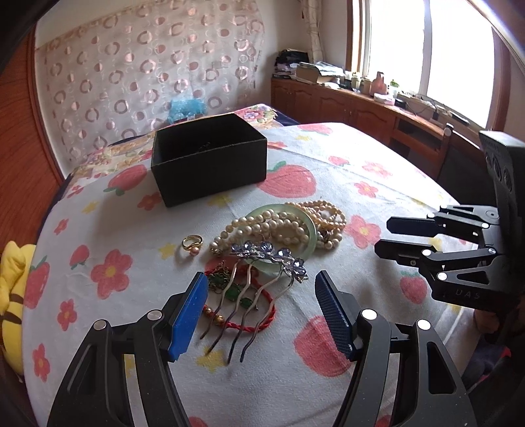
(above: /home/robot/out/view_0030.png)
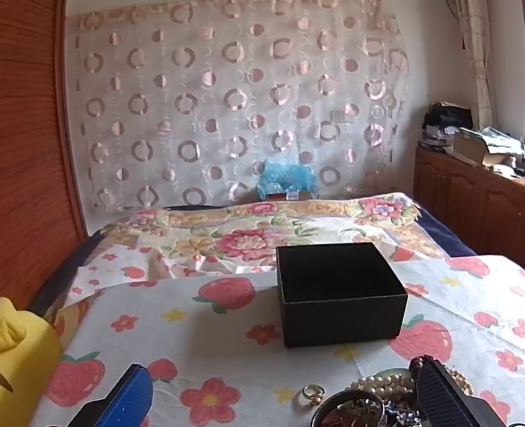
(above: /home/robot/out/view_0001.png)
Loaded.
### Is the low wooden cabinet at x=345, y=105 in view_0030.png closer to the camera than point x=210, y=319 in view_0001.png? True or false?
False

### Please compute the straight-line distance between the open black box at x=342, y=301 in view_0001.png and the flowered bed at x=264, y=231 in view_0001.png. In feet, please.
3.5 ft

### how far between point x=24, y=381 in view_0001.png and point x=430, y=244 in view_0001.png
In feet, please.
4.4 ft

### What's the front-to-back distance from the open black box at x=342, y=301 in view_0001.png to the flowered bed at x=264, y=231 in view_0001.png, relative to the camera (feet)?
3.5 ft

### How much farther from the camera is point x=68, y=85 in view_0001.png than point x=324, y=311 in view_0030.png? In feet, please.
6.0 ft

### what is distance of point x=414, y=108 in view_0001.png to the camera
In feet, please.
7.1 ft

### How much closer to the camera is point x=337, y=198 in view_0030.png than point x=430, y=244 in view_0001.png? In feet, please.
3.1 ft

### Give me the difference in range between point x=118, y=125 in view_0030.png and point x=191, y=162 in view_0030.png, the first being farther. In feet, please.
4.1 ft

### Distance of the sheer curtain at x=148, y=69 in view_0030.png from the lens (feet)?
4.1 ft

